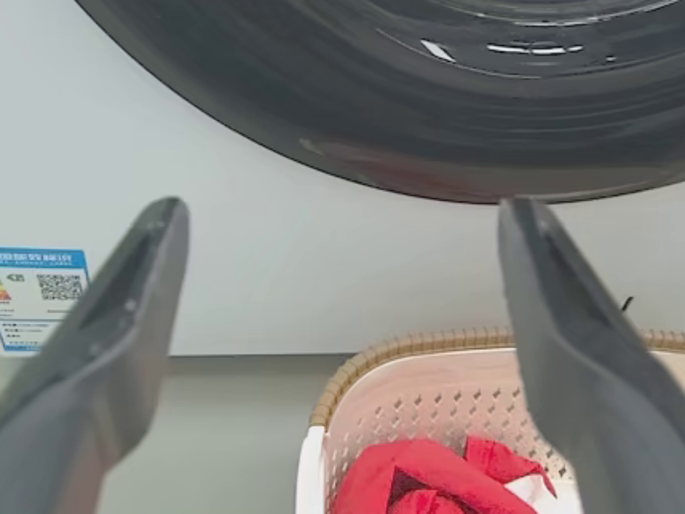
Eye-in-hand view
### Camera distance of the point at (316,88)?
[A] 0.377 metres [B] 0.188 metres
A

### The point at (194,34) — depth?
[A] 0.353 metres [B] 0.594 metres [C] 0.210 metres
A

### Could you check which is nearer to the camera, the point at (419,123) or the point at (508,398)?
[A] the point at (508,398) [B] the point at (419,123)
B

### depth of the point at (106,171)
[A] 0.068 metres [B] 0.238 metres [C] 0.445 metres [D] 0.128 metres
C

